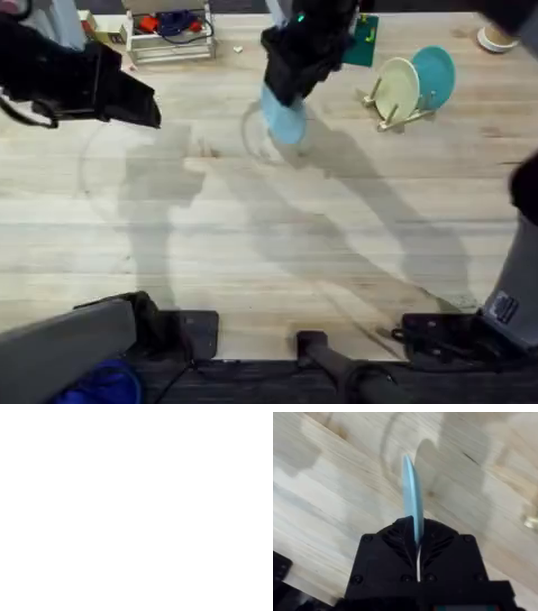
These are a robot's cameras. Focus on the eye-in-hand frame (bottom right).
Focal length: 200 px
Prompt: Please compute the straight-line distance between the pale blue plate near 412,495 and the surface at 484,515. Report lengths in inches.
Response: 8.7 inches

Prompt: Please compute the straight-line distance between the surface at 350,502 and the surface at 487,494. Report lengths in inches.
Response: 9.4 inches

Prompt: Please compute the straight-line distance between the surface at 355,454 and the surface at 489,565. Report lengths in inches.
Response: 12.7 inches

